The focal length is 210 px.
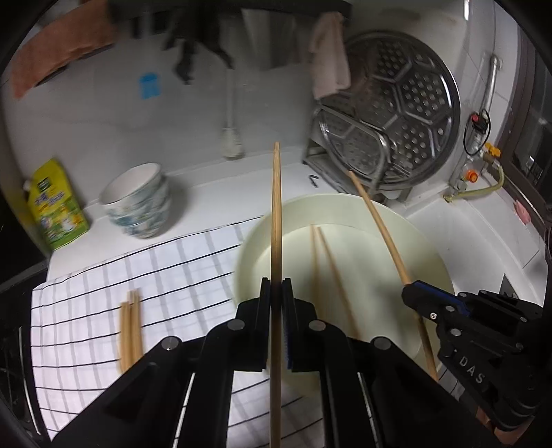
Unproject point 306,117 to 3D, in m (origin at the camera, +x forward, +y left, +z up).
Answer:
(0.448, -0.075, 0.271)

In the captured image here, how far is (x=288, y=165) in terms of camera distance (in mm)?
512

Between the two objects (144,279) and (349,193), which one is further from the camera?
(349,193)

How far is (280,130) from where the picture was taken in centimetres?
44.5

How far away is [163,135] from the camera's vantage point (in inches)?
12.94

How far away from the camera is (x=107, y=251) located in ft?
0.97

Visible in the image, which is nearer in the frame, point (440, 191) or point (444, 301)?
point (444, 301)

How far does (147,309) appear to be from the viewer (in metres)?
0.24

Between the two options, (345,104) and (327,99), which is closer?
(345,104)

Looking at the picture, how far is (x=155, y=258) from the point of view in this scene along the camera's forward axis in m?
0.28

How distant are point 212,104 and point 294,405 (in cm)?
48.5

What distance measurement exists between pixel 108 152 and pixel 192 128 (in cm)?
17.7

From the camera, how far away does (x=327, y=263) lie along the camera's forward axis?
29.2 centimetres

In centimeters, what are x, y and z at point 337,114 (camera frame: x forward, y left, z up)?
(35.5, -12.2, 22.8)

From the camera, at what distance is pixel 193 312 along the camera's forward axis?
25.2cm

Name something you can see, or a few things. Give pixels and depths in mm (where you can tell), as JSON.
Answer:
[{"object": "yellow-green pouch", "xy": [55, 207]}, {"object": "cream bowl", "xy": [424, 248], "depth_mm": 267}, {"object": "checked cloth", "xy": [173, 276], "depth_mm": 281}, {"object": "perforated steamer plate", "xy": [397, 114], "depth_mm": 269}]

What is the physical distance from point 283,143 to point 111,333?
20.20 inches

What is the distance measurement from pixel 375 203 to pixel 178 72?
0.36 m
